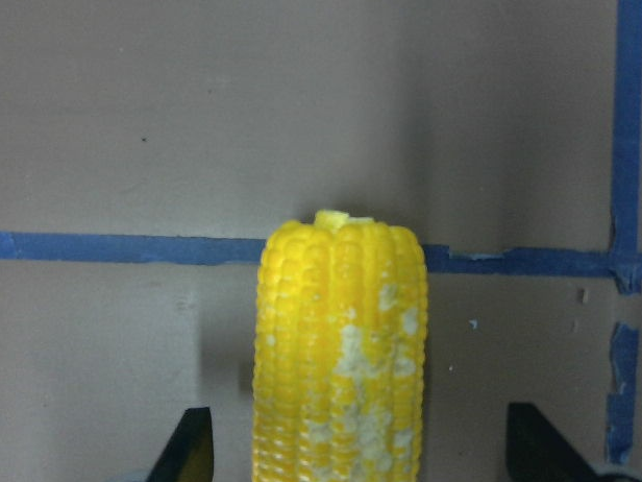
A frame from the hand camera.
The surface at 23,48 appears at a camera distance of 0.173 metres.
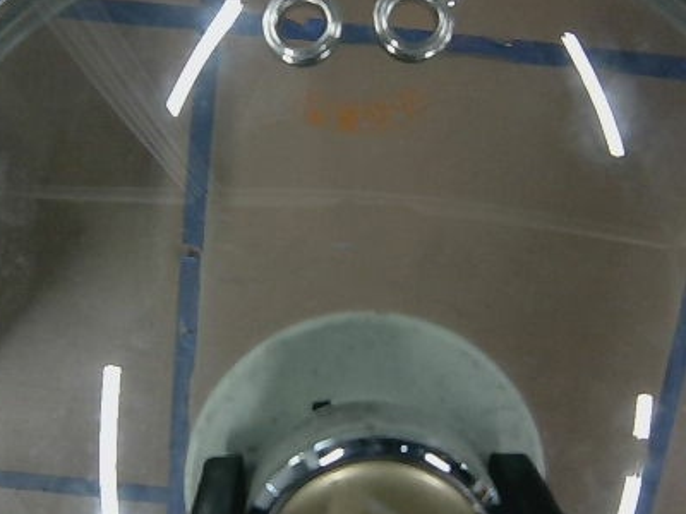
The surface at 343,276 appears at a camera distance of 0.377 metres.
